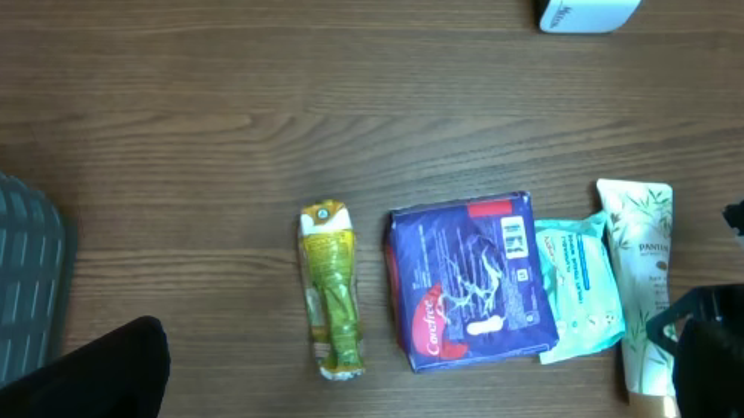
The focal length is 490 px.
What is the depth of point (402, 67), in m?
0.47
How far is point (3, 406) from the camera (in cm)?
6.3
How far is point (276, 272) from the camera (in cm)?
42.5
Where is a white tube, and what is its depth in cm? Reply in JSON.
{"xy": [637, 203], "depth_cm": 44.4}
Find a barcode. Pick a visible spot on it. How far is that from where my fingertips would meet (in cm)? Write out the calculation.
Where the fingertips would meet: at (408, 345), depth: about 9.5 cm
Barcode: at (511, 223), depth: about 39.6 cm
Forward = object depth - fingertip depth = 39.6 - 9.5 = 30.1 cm
Right of the fingertips: about 8.1 cm
Down from the fingertips: about 0.7 cm
Distance = sqrt(forward^2 + right^2 + down^2) = sqrt(30.1^2 + 8.1^2 + 0.7^2) = 31.2 cm
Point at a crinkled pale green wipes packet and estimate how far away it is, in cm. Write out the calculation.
Location: (575, 256)
Opposite edges: (566, 221), (584, 355)
Apparent size = sqrt((584 - 566)^2 + (355 - 221)^2) = 135 px
True size: about 11.6 cm
Depth = focal length * true size / apparent size = 490 * 11.6 / 135 = 42.1 cm
